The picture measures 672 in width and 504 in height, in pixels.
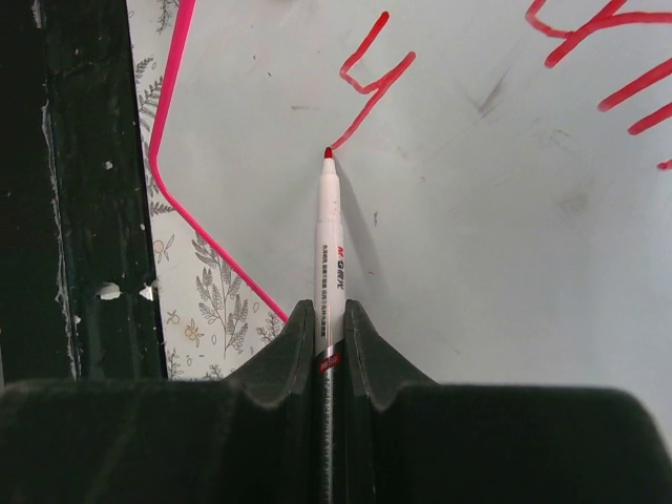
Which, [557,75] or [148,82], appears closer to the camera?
[557,75]

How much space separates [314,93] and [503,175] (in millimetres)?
74

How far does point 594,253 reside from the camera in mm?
127

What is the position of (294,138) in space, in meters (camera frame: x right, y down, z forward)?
(-0.017, -0.048, 0.168)

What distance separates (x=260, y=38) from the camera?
0.15m

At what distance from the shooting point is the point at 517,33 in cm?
10.8

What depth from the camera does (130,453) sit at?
0.103ft

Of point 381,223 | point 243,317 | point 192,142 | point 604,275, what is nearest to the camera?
point 604,275

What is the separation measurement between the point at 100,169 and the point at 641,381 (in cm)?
33.1

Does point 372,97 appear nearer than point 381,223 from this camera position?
Yes

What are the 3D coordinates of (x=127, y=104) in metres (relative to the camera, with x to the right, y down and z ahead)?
(-0.151, -0.110, 0.295)

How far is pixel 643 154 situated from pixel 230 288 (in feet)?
0.77

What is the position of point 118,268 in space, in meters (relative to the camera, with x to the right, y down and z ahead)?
(-0.155, 0.008, 0.291)

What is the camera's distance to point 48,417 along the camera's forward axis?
33 millimetres

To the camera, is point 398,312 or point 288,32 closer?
point 288,32

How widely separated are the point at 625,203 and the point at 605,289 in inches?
1.17

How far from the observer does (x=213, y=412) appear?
34mm

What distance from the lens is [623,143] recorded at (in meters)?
0.11

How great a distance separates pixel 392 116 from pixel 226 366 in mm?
207

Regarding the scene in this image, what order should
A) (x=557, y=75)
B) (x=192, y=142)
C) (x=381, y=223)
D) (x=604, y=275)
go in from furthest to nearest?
1. (x=192, y=142)
2. (x=381, y=223)
3. (x=604, y=275)
4. (x=557, y=75)

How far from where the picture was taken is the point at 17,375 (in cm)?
29.1

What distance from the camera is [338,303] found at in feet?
0.42

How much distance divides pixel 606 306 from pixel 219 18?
0.563ft
